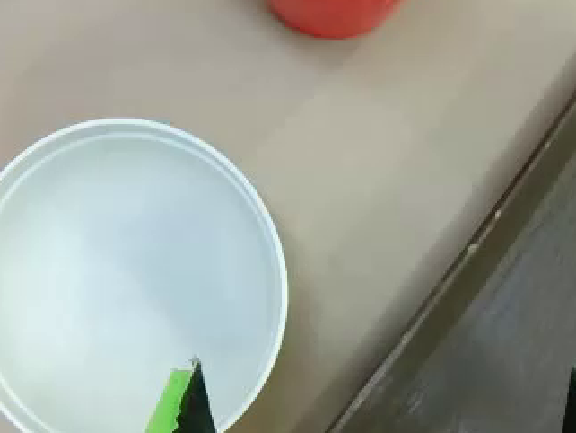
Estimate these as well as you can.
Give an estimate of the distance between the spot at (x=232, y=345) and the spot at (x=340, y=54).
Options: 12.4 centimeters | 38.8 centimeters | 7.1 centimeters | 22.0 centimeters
12.4 centimeters
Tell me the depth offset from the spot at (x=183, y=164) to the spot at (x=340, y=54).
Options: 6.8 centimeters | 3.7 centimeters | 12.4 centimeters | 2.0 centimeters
3.7 centimeters
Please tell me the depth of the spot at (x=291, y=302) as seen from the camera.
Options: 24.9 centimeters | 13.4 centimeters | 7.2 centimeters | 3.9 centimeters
24.9 centimeters
